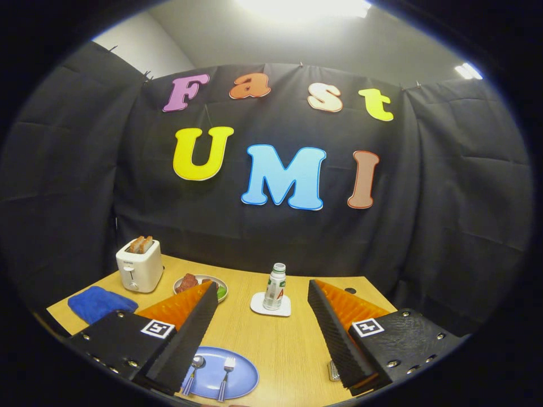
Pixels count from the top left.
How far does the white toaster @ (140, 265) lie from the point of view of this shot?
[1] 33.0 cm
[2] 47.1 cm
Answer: [2]
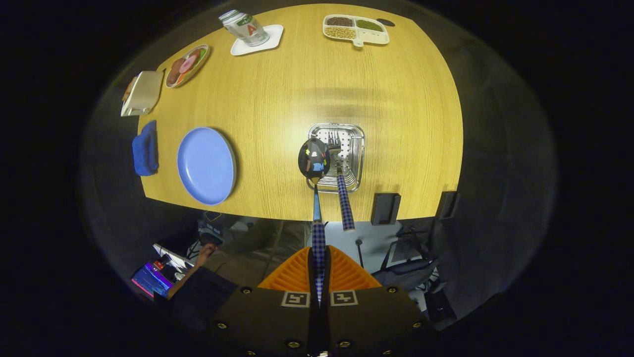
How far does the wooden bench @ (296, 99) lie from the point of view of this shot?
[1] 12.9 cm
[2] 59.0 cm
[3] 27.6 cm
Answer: [3]
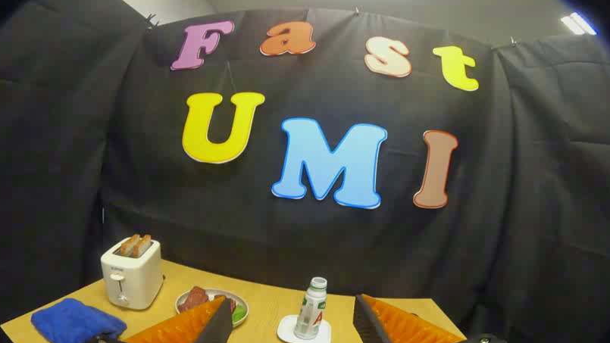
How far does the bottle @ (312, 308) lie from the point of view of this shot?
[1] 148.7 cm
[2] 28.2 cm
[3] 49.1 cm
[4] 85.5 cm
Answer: [3]
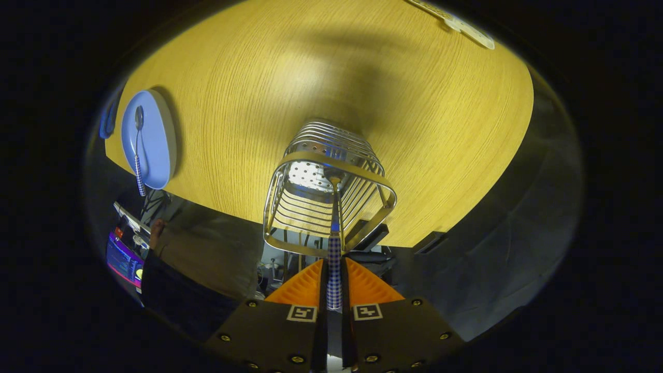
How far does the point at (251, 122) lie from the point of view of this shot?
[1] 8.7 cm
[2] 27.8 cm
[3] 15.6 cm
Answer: [3]
